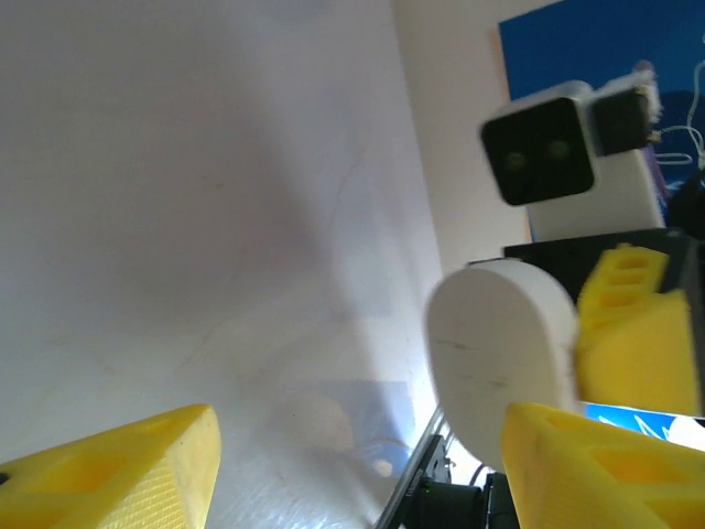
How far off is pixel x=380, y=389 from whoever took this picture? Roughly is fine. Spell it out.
Four hundred twenty millimetres.
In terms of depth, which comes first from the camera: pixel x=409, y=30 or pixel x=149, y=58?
Pixel x=149, y=58.
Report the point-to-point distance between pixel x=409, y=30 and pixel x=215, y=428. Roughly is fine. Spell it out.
Six hundred ninety-seven millimetres.
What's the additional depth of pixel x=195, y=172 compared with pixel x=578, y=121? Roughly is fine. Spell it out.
Eighty millimetres.
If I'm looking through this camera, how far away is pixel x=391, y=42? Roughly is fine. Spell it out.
Five hundred seventy-six millimetres.
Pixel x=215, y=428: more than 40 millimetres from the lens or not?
Yep.
